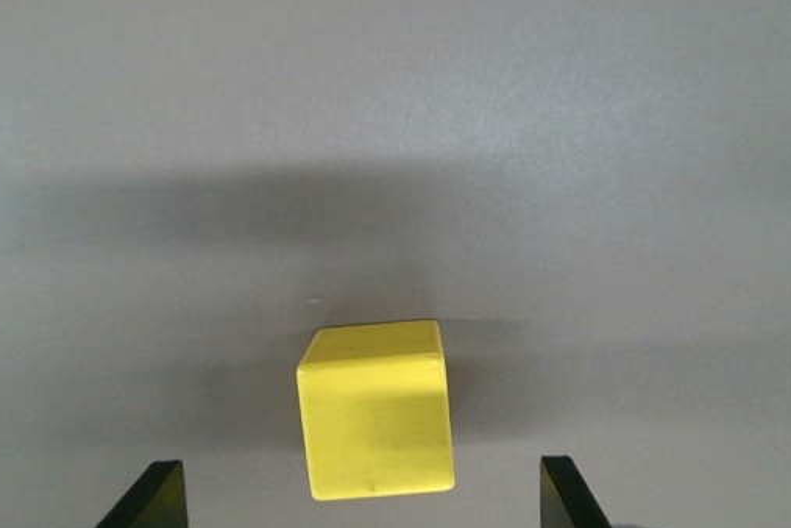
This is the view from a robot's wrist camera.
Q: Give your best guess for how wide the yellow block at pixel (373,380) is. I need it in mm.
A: 50 millimetres
